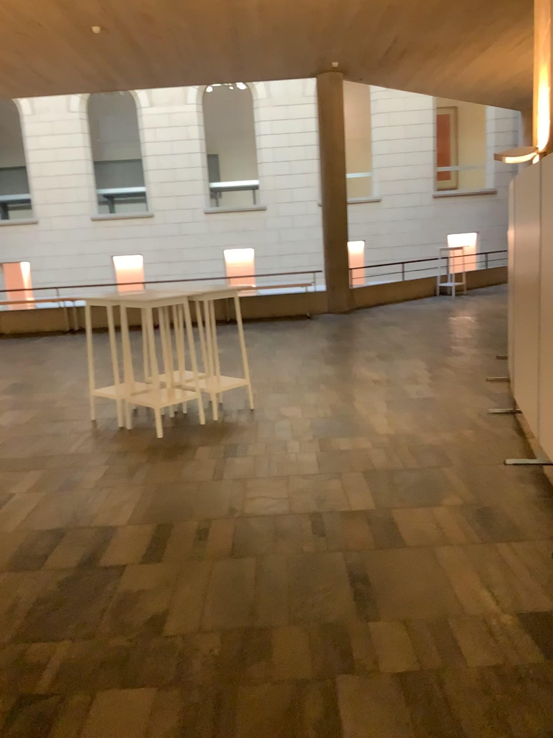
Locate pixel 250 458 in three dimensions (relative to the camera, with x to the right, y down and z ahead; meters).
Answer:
(-0.18, 0.71, 4.46)

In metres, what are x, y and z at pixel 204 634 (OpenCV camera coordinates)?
(-0.28, 1.10, 2.47)

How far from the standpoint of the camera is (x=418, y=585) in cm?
272

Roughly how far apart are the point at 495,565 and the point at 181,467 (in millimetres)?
2272

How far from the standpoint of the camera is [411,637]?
2.37 m

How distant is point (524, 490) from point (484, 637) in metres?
1.46

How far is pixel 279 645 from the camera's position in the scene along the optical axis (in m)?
2.38

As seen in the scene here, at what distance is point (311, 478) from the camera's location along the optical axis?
402 cm

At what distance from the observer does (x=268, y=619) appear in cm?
254

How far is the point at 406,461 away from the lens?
4.21 m

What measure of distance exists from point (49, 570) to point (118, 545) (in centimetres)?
37

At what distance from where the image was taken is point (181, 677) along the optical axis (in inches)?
88.0

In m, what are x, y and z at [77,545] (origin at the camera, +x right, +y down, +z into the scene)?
(-1.06, 0.98, 3.29)

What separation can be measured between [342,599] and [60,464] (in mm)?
2687

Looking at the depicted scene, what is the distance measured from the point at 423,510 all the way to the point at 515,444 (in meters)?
1.26

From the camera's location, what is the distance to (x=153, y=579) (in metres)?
2.90

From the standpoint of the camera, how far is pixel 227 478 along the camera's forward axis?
4.10 m
